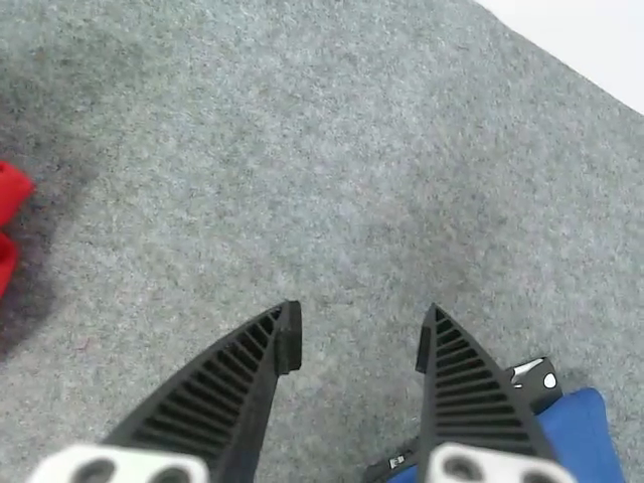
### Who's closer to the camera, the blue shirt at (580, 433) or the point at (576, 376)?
blue shirt at (580, 433)

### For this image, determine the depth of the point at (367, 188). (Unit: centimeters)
32.5

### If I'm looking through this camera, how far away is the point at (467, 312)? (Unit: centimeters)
33.9

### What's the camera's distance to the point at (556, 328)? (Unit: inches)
14.1

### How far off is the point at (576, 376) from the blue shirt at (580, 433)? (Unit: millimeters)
62

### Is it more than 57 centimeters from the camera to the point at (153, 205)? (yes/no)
no

